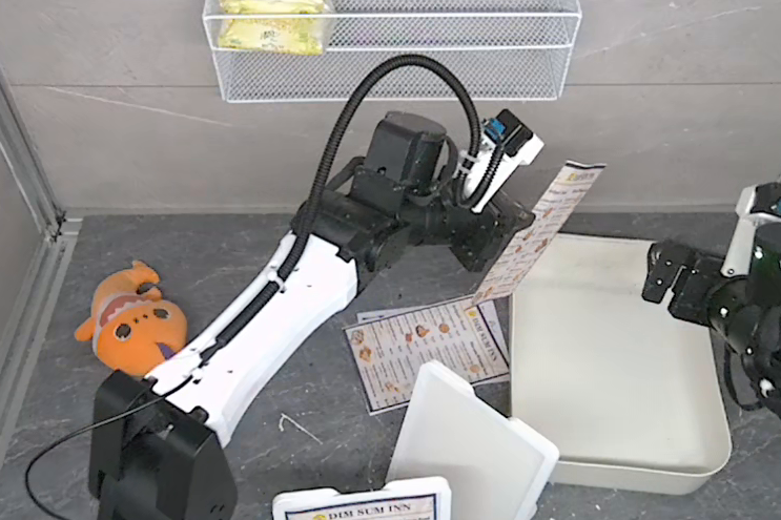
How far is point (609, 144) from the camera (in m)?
1.14
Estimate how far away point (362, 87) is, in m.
0.63
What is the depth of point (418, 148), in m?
0.66
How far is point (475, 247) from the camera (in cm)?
73.7
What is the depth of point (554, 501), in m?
0.93
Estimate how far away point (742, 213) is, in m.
0.72
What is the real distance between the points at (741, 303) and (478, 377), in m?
0.42
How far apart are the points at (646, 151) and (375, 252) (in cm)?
71.5
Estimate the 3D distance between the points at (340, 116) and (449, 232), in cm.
16.4
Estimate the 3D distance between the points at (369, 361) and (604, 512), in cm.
35.5
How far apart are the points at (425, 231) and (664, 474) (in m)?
0.43
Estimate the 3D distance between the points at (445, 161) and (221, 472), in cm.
33.5
